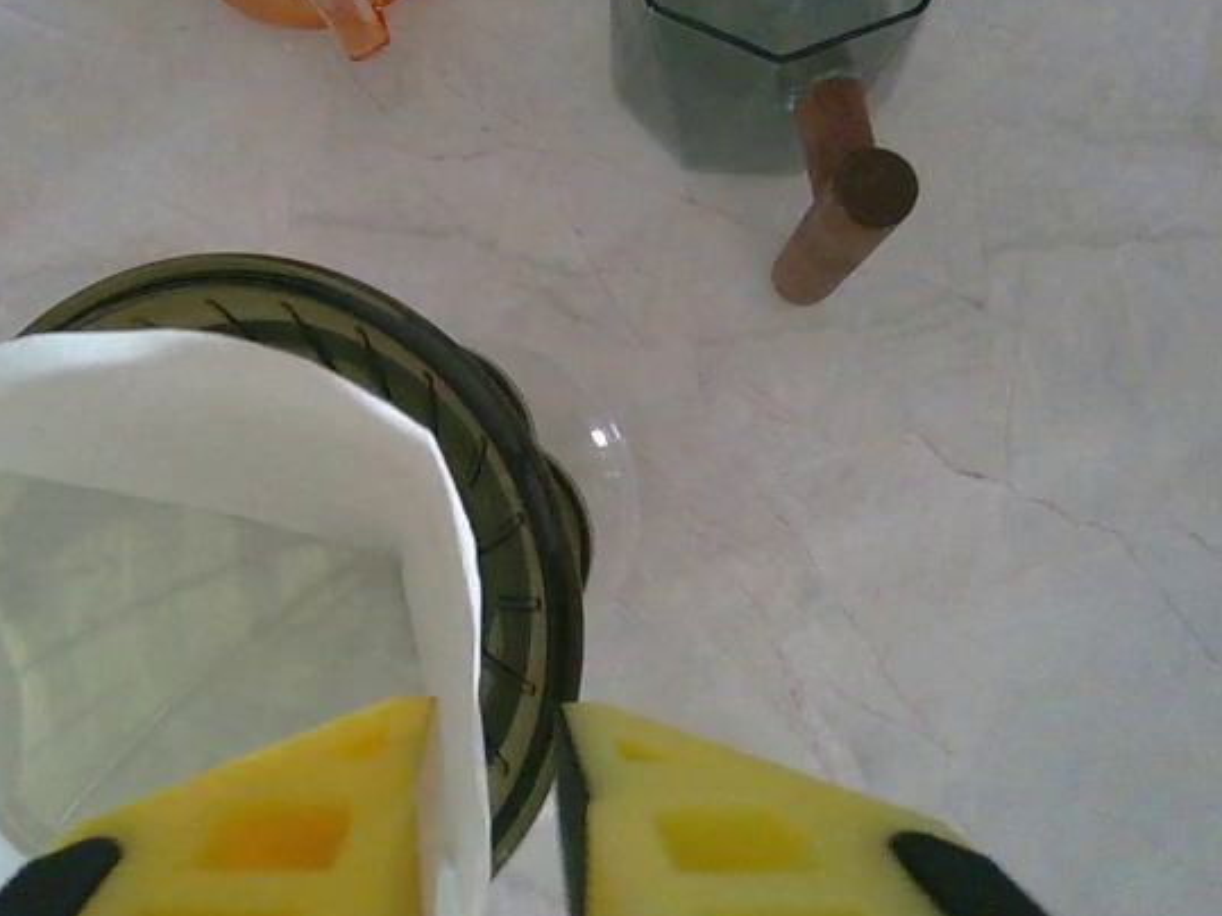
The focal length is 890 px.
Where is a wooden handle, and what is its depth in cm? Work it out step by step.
Pixel: (864, 184)
Opposite edges: (812, 188), (915, 204)
Apparent span = √((915 - 812)² + (204 - 188)²) = 104 px
Real span ≈ 2.4 cm
Distance = focal length × real span / apparent span = 890 × 2.4 / 104 = 20.5 cm
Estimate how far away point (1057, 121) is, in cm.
27.8
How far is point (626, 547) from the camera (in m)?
0.302
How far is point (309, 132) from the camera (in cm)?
32.3
